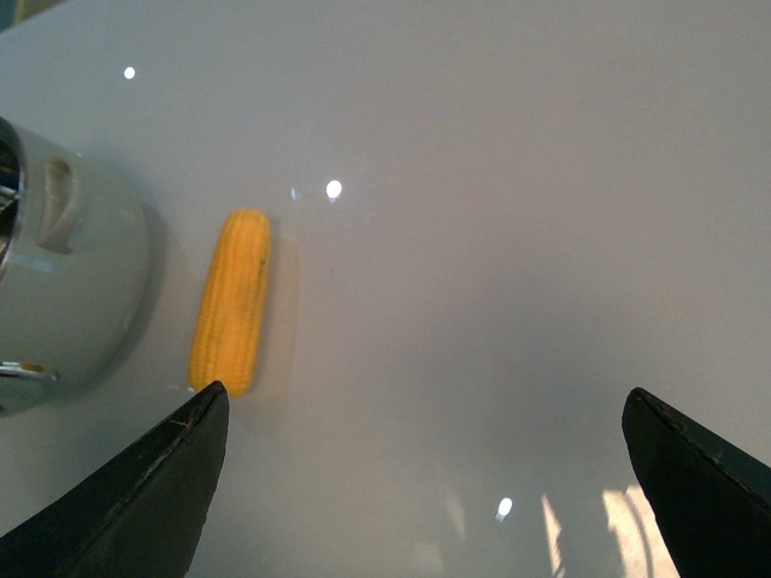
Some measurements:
If you read the photo like a line of English text, does the pot @ x=96, y=277 come before or after the middle?
before
Which way should the pot @ x=96, y=277 slide to get farther from the centre of the photo, right or left?
left
Someone directly in front of the camera, looking back at it, wants to face the corn @ x=233, y=301. Should they turn left or right?
right
